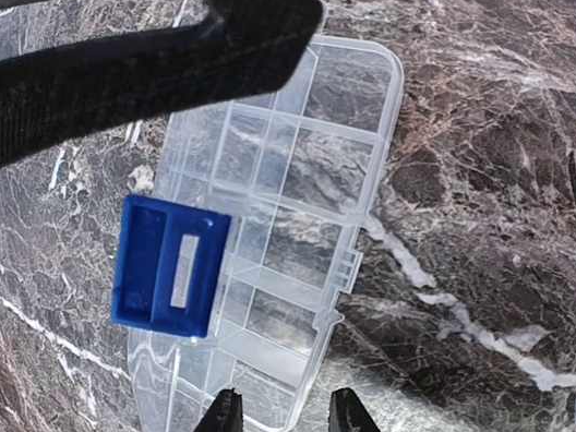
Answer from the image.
Input: Of the spot at (168, 267) and the point at (313, 208), which one is farther from the camera?
Output: The point at (313, 208)
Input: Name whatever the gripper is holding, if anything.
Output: Nothing visible between the fingers.
Input: How far is the point at (289, 246) from me, looking through this camera in millimeters?
Output: 125 millimeters
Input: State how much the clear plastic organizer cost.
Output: I can't tell what the organizer cost from a photo.
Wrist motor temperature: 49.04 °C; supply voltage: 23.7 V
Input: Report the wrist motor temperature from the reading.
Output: The wrist motor temperature is 49.04 °C.
Input: What distance separates the point at (553, 382) from the camera in millimeters?
Output: 89 millimeters
Input: In this picture, how far from the camera is the point at (54, 163) in millimeters?
Output: 182 millimeters
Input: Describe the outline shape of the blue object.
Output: The blue object has a roughly rectangular outline.
